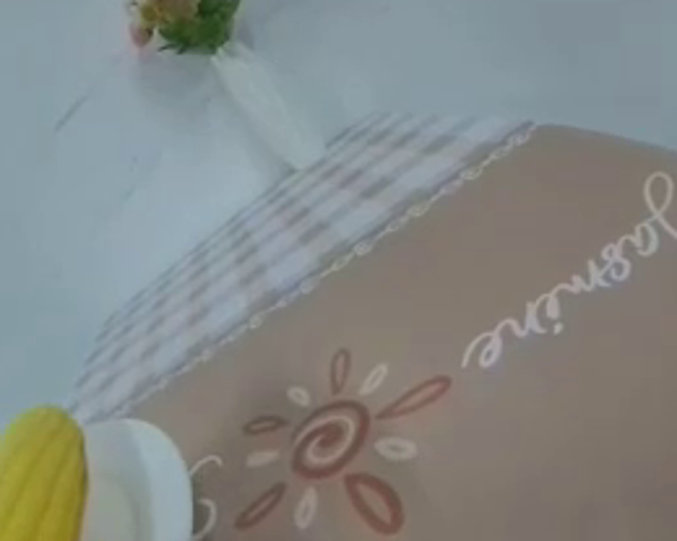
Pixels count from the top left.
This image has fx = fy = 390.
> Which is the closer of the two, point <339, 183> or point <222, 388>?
point <222, 388>
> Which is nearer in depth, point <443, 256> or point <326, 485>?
point <326, 485>
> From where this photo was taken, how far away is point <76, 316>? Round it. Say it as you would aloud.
sixty-four centimetres
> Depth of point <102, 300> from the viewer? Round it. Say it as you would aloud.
sixty-four centimetres
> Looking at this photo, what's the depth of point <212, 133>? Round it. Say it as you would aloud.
sixty-one centimetres
